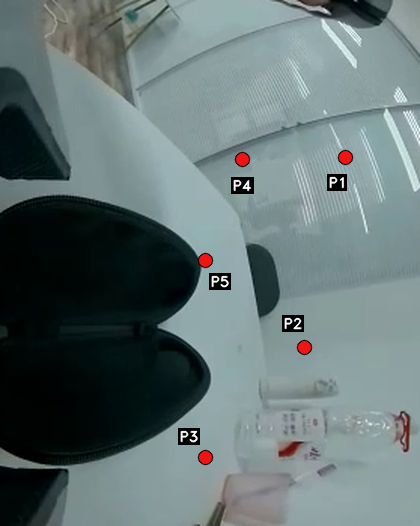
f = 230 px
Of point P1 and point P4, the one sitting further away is point P4.
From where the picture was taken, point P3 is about 222mm away.
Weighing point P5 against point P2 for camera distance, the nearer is point P5.
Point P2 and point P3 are 940mm apart.
